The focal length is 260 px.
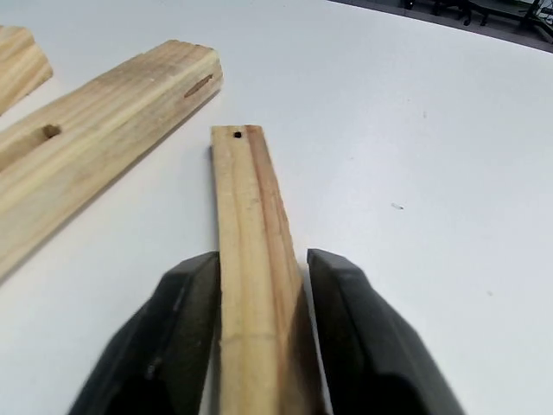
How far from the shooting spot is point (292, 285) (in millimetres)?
89

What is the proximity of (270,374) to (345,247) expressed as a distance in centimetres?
6.3

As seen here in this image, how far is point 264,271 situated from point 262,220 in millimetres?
23

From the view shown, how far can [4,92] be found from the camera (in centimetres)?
15.2

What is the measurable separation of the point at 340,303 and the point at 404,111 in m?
0.16

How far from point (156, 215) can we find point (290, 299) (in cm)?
7.4

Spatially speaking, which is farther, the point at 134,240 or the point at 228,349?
the point at 134,240

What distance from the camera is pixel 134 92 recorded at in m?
0.13

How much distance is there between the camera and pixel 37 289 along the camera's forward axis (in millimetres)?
97

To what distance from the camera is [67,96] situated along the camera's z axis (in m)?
0.13

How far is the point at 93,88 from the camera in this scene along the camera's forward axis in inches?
5.37

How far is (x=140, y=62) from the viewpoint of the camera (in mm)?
154

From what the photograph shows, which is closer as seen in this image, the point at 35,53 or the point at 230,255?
the point at 230,255

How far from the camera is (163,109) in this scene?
5.46 inches

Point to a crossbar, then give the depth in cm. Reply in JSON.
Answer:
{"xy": [251, 198], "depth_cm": 11.0}

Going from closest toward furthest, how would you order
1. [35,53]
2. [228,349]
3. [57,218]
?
1. [228,349]
2. [57,218]
3. [35,53]

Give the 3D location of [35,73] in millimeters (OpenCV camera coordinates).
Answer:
(-154, -99, 166)

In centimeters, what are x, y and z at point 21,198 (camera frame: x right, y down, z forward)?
(-9.0, -1.0, 9.2)
